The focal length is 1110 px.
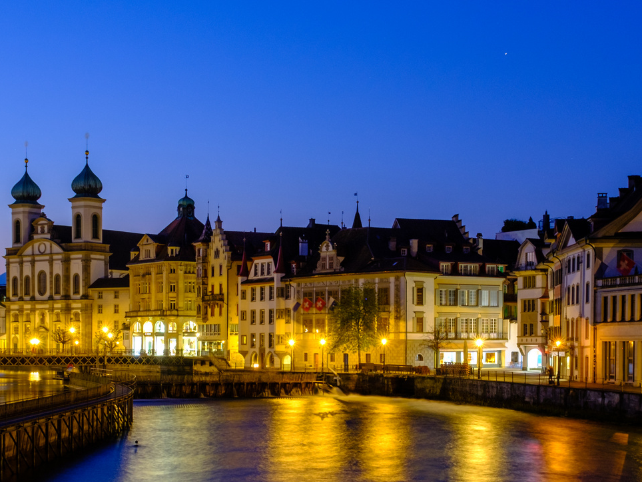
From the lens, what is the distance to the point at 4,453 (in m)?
41.3

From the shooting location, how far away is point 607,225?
70.1 meters

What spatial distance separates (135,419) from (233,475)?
3115 cm

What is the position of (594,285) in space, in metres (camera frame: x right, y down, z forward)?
(17.44, 2.80, 69.62)

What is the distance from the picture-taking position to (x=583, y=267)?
72.5 m

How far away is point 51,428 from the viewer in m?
49.3

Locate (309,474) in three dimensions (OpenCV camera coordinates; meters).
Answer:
(-0.43, 8.73, 41.29)

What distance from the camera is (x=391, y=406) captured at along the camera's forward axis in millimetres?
75705

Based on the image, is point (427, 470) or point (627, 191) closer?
point (427, 470)

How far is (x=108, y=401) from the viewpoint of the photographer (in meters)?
61.5

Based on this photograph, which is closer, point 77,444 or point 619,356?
point 77,444

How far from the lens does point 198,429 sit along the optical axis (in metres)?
61.1

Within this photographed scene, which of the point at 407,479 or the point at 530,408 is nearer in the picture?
the point at 407,479

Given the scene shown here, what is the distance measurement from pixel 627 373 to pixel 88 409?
32.3 metres

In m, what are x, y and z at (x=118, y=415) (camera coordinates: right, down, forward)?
(-11.56, 9.99, 63.73)

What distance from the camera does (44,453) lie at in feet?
155

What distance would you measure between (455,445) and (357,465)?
7922 mm

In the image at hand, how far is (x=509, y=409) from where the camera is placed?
69793mm

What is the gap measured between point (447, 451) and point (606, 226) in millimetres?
27549

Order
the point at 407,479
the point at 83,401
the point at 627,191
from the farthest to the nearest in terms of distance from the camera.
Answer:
the point at 627,191 → the point at 83,401 → the point at 407,479

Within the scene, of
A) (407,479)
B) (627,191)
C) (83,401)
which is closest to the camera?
(407,479)

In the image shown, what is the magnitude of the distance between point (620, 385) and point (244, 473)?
30.9 metres

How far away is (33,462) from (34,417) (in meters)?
2.81
